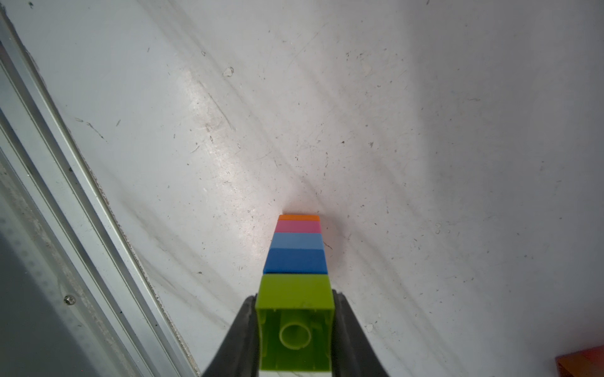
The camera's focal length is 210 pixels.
Give the depth of the spot at pixel 516,79 relative to the camera. I need it in m.
The depth is 0.137 m.

Distance from the spot at pixel 530,231 to the spot at pixel 160,314, in m?
I'd say 0.322 m.

Which is at a greater distance from the camera, the spot at pixel 121,362 or the spot at pixel 182,60?
That's the spot at pixel 121,362.

For this image, is the camera closer to the spot at pixel 530,231 or not, when compared with the spot at pixel 160,314? Answer yes or no.
yes

Where along the depth axis is the spot at pixel 373,91, counting from the camera, in m?
About 0.143 m from the camera.

